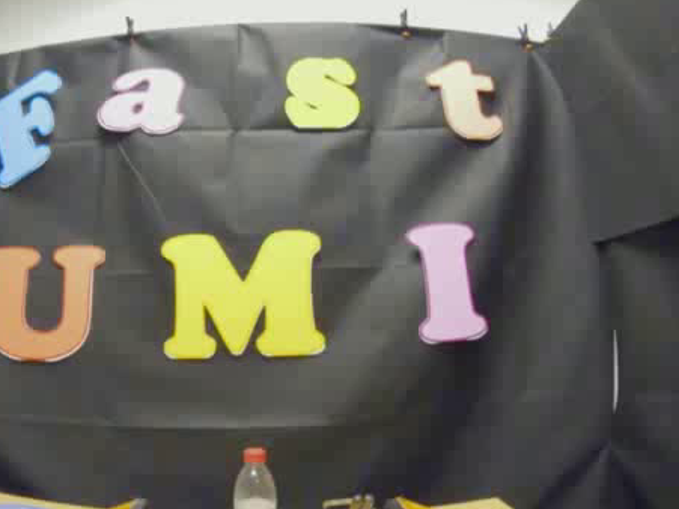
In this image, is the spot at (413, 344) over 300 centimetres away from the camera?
Nope.
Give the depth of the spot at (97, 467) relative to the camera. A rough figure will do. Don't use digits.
Ninety centimetres.
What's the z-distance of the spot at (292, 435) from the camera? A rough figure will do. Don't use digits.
One hundred centimetres.
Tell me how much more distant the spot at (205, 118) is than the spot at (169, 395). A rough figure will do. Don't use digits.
Eighteen centimetres.
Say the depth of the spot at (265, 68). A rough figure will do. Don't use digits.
One hundred twenty-three centimetres.
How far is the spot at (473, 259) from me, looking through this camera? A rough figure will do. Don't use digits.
One hundred fourteen centimetres.
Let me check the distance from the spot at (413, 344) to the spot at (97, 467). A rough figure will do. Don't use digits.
Eighty centimetres.
